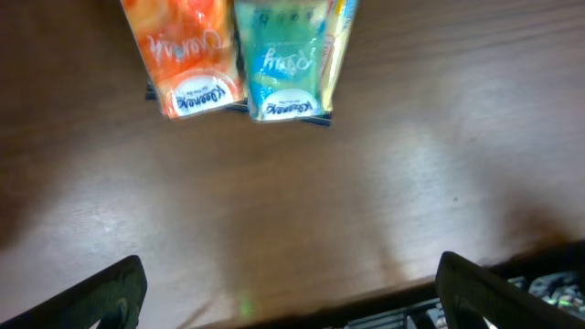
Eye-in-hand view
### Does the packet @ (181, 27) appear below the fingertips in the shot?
No

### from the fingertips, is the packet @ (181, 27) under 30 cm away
Yes

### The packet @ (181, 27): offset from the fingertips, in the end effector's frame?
Left by 5.9 cm, up by 6.9 cm, forward by 10.2 cm

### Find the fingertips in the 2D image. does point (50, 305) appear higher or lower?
Lower

